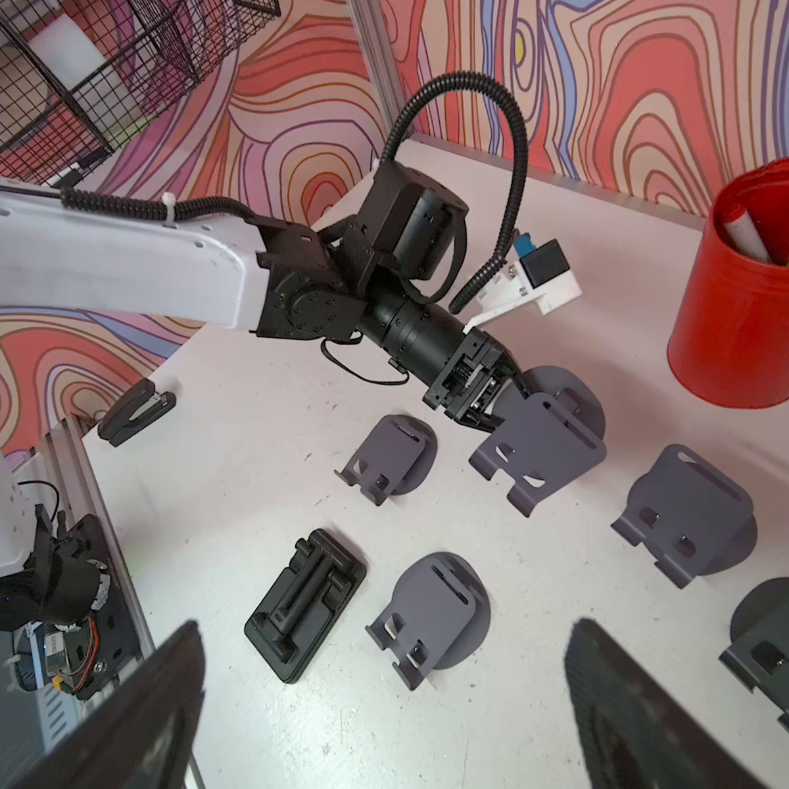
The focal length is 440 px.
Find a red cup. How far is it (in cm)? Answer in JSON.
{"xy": [760, 321], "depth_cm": 31.0}
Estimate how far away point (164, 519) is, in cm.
53.7
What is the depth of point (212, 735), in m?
0.395
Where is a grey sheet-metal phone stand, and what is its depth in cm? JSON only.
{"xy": [690, 511], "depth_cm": 30.9}
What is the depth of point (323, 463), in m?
0.502
